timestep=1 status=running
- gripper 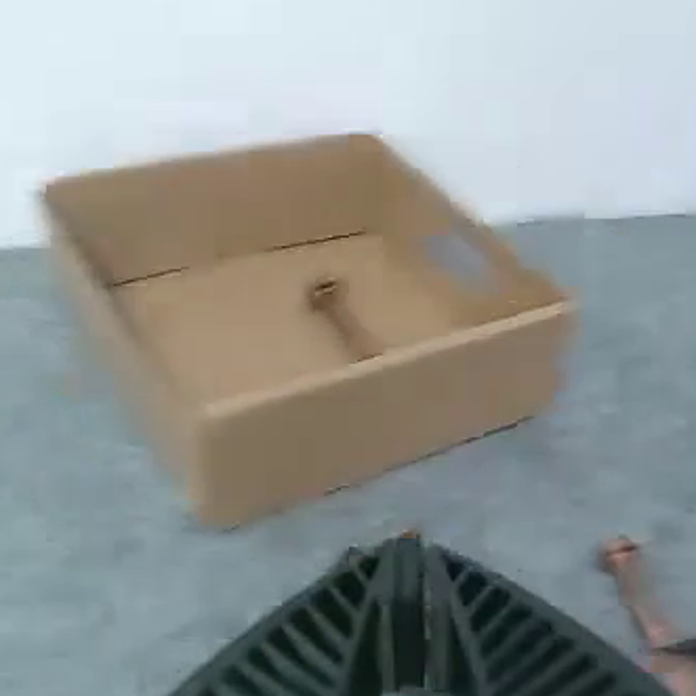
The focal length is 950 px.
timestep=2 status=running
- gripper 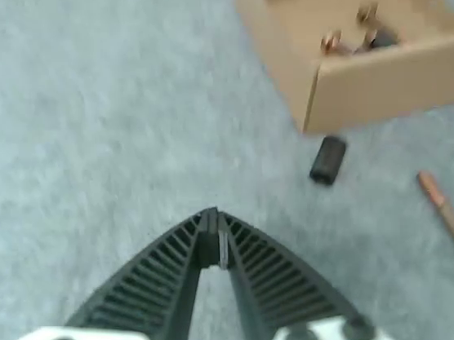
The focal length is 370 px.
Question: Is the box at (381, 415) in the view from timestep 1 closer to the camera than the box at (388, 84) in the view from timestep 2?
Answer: No.

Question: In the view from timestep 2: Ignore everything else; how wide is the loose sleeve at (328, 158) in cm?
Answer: ~1.8 cm.

